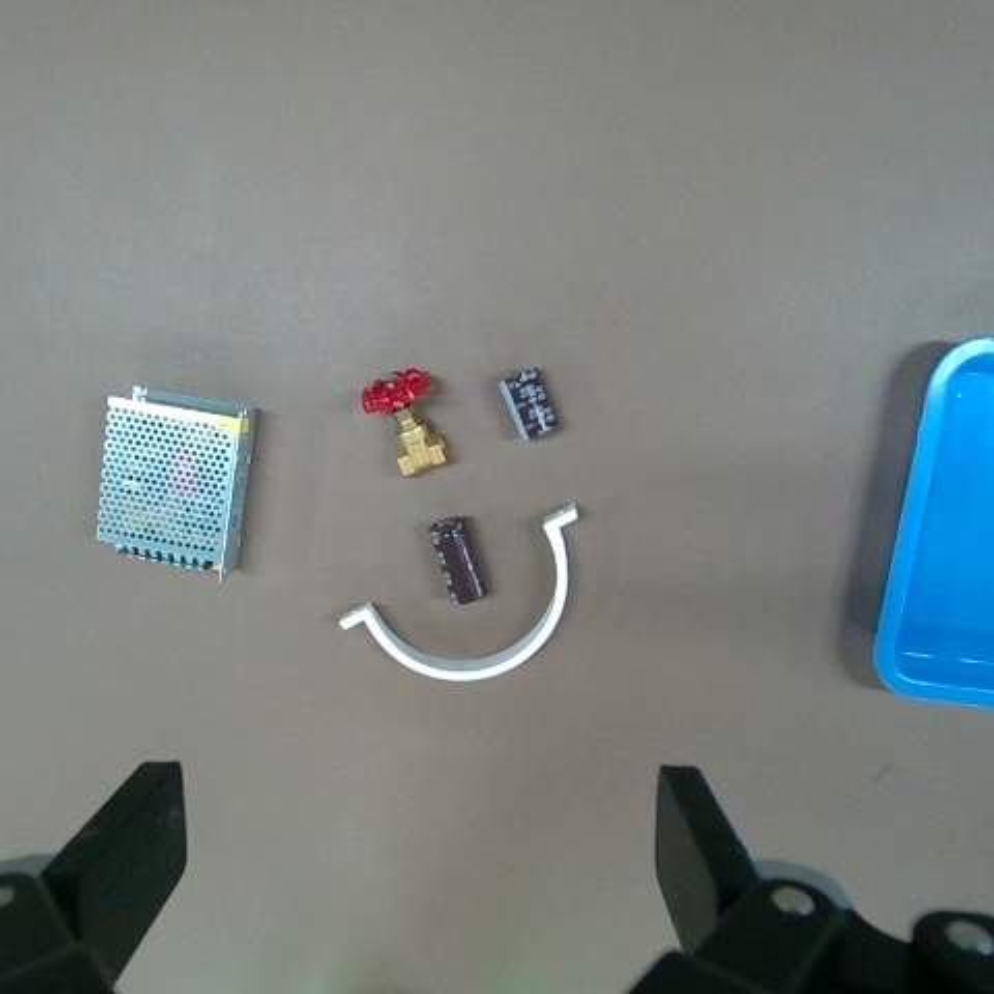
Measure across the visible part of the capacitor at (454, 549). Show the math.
Real span ≈ 6.5 cm
Edge pixels: (447, 518), (468, 602)
Apparent span = √((468 - 447)² + (602 - 518)²) = 87 px
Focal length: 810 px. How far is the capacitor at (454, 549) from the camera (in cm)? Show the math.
Distance from the camera = focal length · real span / apparent span = 810 · 6.5 / 87 = 60.5 cm
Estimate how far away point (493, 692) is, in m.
0.643
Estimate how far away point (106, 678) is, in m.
0.661
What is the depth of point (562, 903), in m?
0.672
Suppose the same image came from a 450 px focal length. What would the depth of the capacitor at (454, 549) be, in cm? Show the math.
Distance from the camera = focal length · real span / apparent span = 450 · 6.5 / 87 = 33.6 cm
